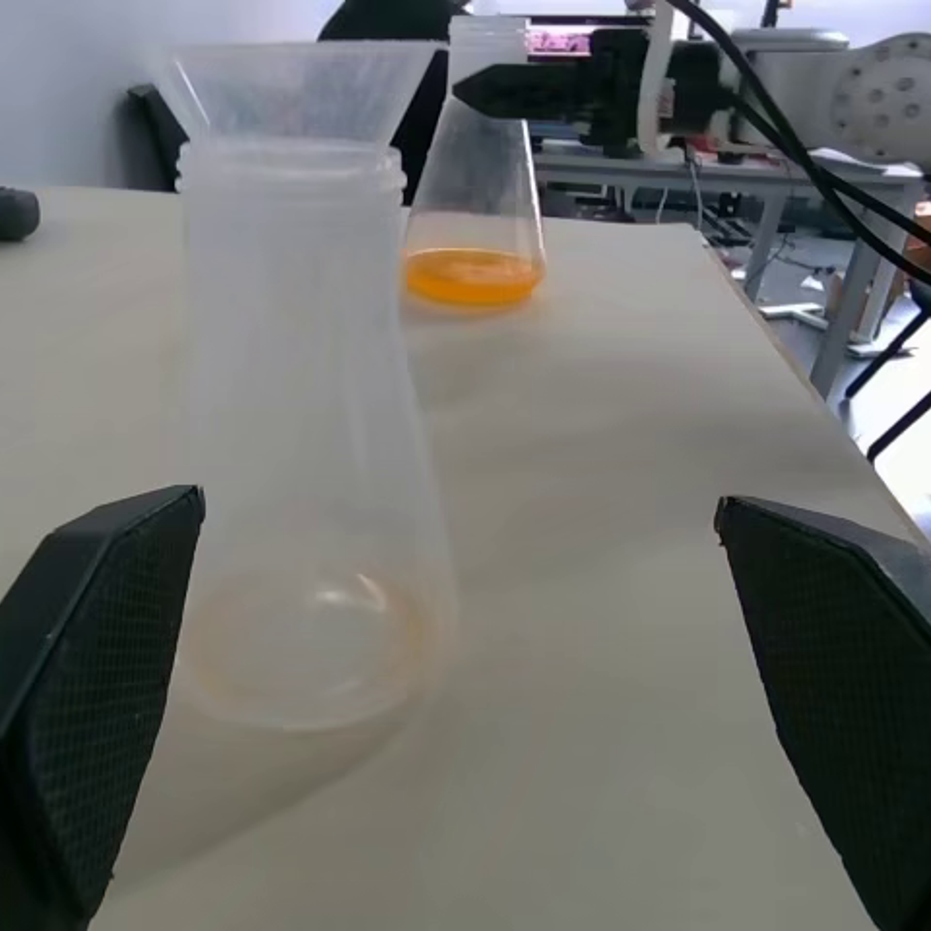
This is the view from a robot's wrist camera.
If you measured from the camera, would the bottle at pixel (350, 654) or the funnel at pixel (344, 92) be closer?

funnel

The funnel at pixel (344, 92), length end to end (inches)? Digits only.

1.7

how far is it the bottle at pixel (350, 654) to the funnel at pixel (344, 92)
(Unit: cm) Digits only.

14.6

